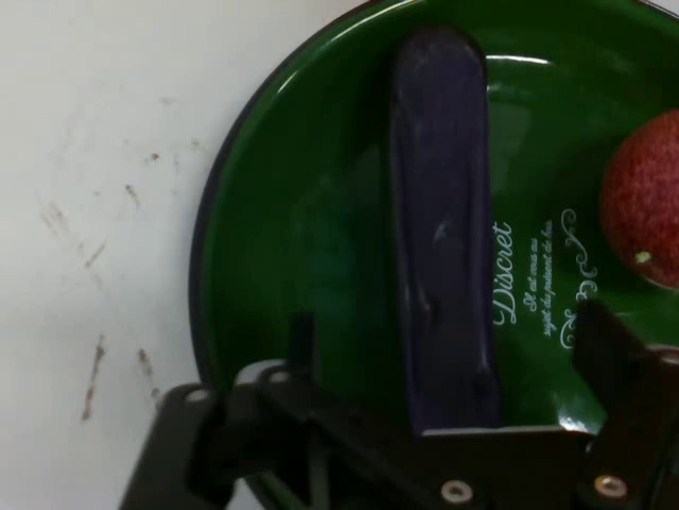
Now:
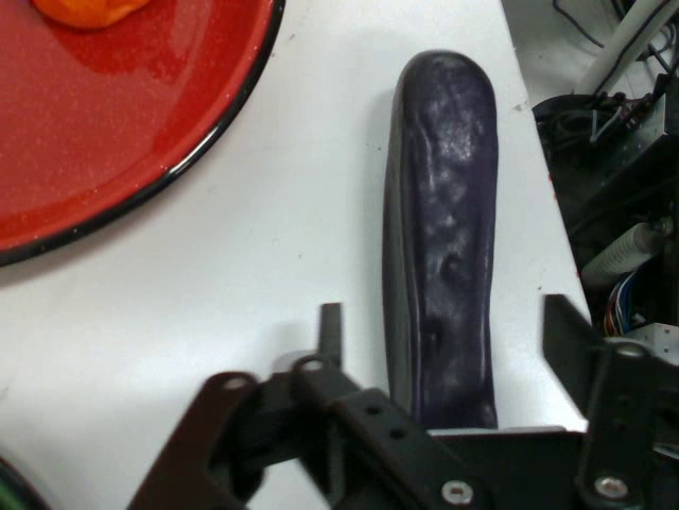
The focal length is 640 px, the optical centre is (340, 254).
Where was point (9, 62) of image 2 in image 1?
out of view
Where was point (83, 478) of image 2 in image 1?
out of view
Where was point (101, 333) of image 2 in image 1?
out of view
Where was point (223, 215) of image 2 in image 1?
out of view
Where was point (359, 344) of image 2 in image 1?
out of view
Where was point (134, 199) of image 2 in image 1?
out of view
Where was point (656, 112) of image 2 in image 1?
out of view
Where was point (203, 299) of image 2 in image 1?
out of view
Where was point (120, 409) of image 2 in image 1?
out of view
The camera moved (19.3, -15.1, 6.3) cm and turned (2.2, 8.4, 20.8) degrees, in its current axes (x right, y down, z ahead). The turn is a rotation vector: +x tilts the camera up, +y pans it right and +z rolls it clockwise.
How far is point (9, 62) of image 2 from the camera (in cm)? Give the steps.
In image 1: out of view, so can't triangulate
Depth by eye ≈ 26.1 cm
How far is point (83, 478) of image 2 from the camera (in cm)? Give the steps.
In image 1: out of view, so can't triangulate
Depth by eye ≈ 21.6 cm
